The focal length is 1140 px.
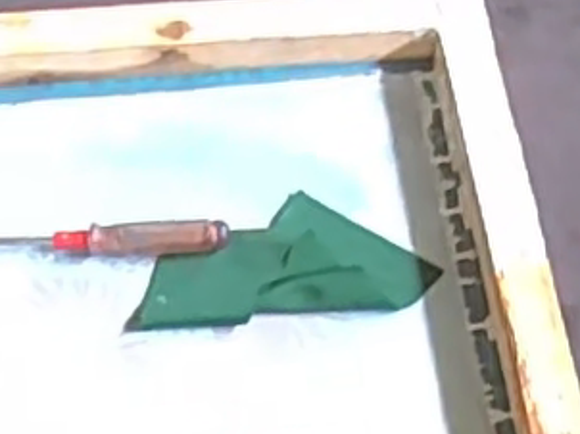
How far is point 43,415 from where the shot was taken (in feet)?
2.235

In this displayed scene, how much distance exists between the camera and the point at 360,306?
70.3 centimetres

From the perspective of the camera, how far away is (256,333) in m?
0.700

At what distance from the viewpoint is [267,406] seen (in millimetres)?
684

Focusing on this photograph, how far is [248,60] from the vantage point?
78.1 cm

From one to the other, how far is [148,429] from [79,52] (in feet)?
0.849

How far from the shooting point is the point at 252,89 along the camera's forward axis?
0.783 m

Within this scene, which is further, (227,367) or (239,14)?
(239,14)

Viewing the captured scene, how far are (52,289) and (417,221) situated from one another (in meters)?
0.235

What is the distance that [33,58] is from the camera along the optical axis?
764mm

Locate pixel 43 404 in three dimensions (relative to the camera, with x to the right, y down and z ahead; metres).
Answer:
(-0.148, 0.112, 0.684)

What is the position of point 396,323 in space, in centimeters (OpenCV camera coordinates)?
(6.5, 6.5, 69.9)

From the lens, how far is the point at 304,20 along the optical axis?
77.3 cm

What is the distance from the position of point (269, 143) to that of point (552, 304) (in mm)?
215

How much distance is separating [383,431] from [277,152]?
199 millimetres

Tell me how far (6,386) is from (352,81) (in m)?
0.304

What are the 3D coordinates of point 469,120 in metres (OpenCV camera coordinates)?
(0.115, -0.062, 0.734)

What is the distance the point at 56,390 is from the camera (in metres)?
0.687

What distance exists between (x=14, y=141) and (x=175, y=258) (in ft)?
0.453
